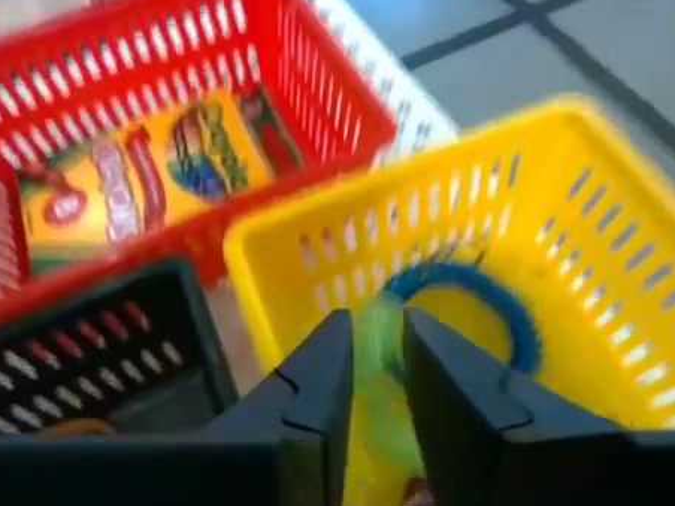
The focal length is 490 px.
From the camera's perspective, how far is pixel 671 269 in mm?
131

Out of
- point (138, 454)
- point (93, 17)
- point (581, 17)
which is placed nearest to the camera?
point (138, 454)

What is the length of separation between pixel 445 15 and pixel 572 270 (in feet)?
5.250

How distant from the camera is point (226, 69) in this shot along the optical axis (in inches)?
8.51

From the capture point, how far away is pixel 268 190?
0.464ft

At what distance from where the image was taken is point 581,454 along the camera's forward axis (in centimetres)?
4.4

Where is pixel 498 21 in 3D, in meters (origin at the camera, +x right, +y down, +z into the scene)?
(0.508, -0.730, 1.526)

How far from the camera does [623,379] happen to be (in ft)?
0.486

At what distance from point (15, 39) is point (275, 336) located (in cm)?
15.6

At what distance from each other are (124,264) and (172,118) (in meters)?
0.096

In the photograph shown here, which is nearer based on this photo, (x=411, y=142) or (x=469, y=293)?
(x=469, y=293)

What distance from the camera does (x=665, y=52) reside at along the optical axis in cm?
143.0

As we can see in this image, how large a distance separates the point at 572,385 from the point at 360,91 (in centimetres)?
11.5

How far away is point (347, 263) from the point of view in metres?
0.151

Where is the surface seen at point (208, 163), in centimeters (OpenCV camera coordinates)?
(-5.2, -3.6, 19.7)

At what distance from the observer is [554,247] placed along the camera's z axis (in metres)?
0.165

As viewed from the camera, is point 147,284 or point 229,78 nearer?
point 147,284
